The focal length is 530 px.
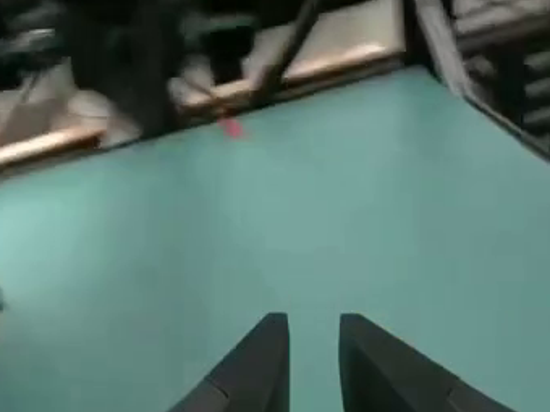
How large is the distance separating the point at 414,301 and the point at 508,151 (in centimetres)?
21.3

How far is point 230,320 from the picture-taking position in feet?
1.25

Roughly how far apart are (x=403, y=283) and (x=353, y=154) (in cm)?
20.0

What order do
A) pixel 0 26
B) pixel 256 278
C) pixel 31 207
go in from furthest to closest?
1. pixel 31 207
2. pixel 256 278
3. pixel 0 26

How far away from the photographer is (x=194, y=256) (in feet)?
1.49

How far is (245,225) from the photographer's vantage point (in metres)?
0.48

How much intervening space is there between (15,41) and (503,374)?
33.3cm

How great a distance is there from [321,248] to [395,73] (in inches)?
14.22

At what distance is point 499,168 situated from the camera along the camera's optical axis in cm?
47.3

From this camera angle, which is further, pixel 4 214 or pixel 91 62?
pixel 4 214

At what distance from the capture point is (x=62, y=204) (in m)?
0.58

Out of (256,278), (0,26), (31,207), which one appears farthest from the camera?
(31,207)

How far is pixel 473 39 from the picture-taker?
2.479 ft

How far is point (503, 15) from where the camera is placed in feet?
2.58

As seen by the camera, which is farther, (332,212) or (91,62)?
(332,212)

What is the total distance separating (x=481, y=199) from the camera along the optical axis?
441 millimetres

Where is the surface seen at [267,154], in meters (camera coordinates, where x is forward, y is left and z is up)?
(0.581, 0.008, 0.056)

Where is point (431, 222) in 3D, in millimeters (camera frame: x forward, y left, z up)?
(430, -127, -14)

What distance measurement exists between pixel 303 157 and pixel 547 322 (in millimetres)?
302

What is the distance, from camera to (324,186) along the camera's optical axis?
1.660 ft

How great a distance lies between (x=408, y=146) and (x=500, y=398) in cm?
30.1

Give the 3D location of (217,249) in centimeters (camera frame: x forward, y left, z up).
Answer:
(45.7, 5.0, -3.9)

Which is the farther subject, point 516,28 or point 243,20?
point 516,28
